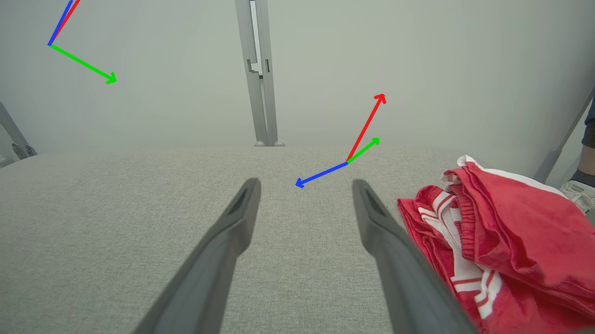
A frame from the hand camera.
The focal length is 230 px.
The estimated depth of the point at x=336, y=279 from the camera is 22.9 cm.
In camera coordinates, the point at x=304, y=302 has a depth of 21.2 cm.
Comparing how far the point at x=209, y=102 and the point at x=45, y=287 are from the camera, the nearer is the point at x=45, y=287.
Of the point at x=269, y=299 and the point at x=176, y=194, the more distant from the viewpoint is the point at x=176, y=194.
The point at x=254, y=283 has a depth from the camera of 22.7 cm.
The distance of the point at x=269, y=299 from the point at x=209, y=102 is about 67.2 cm.
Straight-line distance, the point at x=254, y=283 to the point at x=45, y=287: 22.4 cm.
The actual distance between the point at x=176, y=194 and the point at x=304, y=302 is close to 24.3 cm.
